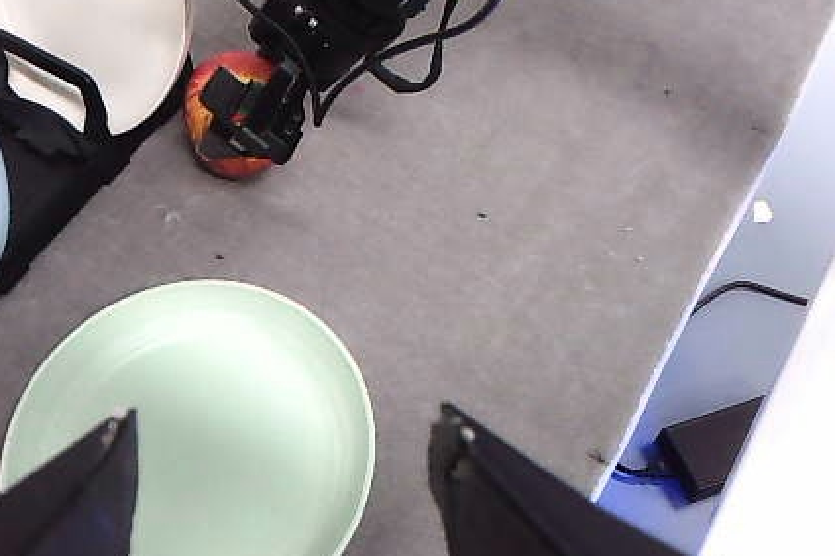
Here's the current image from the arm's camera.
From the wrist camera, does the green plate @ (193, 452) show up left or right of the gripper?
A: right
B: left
B
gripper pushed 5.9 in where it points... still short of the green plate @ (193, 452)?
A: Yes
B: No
A
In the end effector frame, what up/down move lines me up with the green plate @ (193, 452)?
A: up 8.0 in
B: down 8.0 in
B
